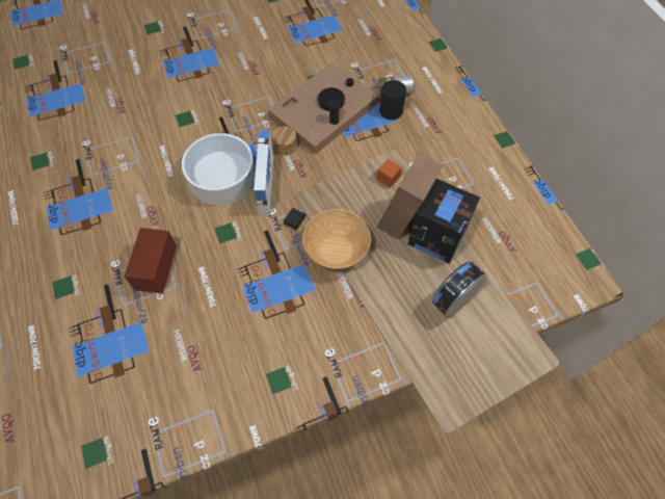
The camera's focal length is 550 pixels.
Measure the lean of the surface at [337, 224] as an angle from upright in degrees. 38
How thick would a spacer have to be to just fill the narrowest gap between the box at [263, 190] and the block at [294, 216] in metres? 0.031
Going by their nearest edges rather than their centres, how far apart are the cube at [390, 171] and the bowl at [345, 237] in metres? 0.100
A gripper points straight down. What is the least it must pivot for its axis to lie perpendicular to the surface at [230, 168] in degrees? 0
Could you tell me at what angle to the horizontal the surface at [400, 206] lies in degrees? 90
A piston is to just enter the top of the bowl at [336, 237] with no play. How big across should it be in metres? 0.103
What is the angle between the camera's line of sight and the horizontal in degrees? 62
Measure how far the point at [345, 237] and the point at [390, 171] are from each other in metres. 0.140
